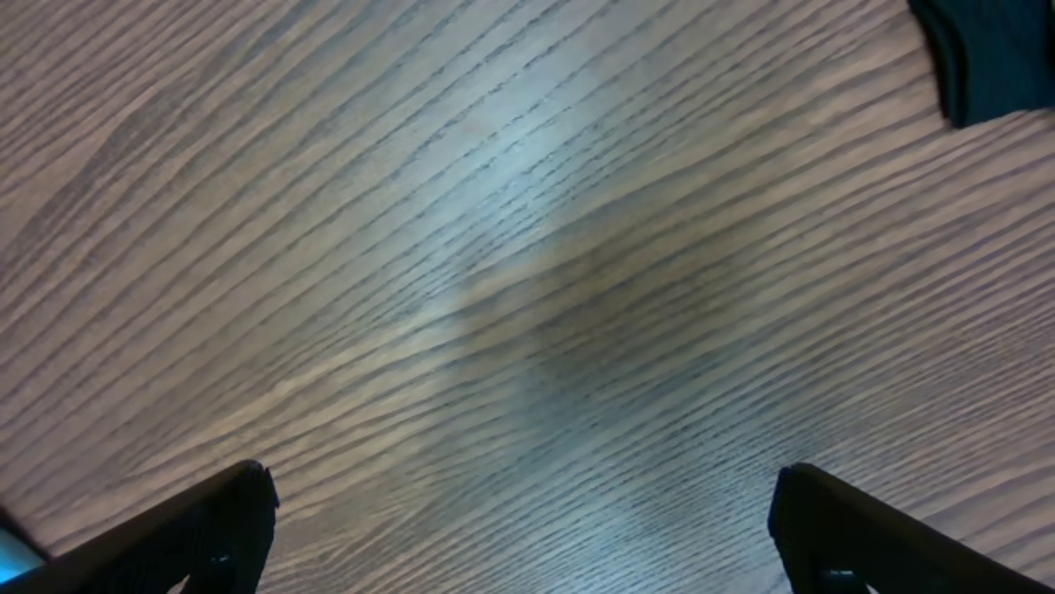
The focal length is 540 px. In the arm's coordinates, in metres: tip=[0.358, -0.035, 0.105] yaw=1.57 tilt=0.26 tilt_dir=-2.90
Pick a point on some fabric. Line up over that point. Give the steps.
Fabric: pixel (991, 43)
Spot straight below the gripper: (542, 334)
Error right in the picture ≈ 0.144 m
Error up in the picture ≈ 0.102 m
Picture right, in the arm's axes = (cos(yaw), sin(yaw)) = (cos(1.57), sin(1.57)) = (0.001, 1.000)
Picture up, in the arm's axes = (-sin(yaw), cos(yaw)) = (-1.000, 0.001)
Move = error right * picture right + error up * picture up = 0.144 * (0.001, 1.000) + 0.102 * (-1.000, 0.001) = (-0.102, 0.144) m
Goal = tip + move = (0.358, -0.035) + (-0.102, 0.144) = (0.256, 0.109) m
Length of the move = sqrt((-0.102)^2 + 0.144^2) = 0.176 m
Lined up before moving (within 0.02 m)? 0.176 >= 0.02, so no
